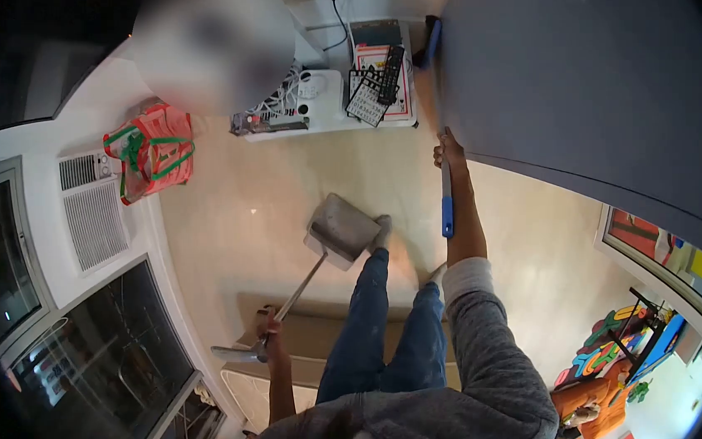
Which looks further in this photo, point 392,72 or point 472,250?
point 392,72

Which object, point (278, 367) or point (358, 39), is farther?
point (358, 39)

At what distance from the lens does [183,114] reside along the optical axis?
3.047 feet

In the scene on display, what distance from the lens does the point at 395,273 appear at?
1.081 metres

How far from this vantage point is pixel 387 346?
0.631 meters

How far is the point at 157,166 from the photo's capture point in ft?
2.390

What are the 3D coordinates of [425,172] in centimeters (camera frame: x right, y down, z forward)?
(29.0, -18.1, 95.4)

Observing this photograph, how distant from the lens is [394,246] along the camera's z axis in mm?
1064

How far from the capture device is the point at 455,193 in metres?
0.458

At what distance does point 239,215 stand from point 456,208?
3.238 feet

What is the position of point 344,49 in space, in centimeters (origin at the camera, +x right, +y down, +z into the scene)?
(-3.0, -59.2, 75.1)

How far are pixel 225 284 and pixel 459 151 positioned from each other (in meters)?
1.288

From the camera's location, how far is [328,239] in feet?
3.193

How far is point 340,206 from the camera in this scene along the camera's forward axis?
1.027m

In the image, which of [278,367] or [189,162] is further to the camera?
[189,162]

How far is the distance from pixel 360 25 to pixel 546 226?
1.156 metres

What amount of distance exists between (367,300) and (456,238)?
1.125 ft

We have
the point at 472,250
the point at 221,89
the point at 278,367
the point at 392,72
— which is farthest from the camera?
the point at 221,89

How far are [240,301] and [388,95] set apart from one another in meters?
1.268

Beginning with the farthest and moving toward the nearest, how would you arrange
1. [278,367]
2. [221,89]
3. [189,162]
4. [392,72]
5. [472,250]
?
[189,162], [221,89], [392,72], [278,367], [472,250]

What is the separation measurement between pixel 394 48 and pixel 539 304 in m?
1.299

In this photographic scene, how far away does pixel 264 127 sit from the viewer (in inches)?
33.10

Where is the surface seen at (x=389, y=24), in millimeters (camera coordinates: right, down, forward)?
(123, -667, 680)
